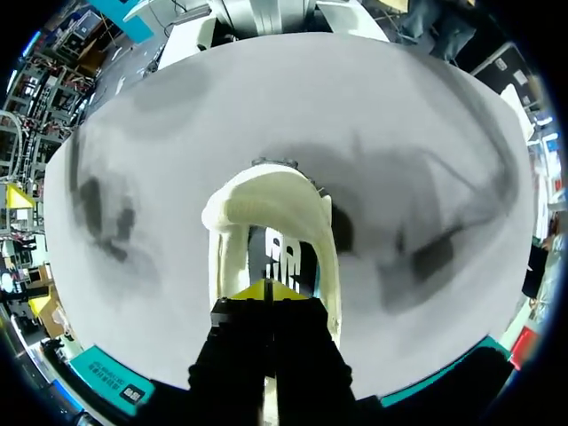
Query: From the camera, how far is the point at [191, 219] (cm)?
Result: 18.9 cm
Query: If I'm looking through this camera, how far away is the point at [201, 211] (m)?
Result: 0.188 m
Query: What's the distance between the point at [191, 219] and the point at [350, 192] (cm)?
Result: 16.7 cm
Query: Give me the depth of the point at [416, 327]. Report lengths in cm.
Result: 16.9 cm
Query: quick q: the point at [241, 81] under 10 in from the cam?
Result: yes
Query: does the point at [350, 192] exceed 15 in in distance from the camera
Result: no
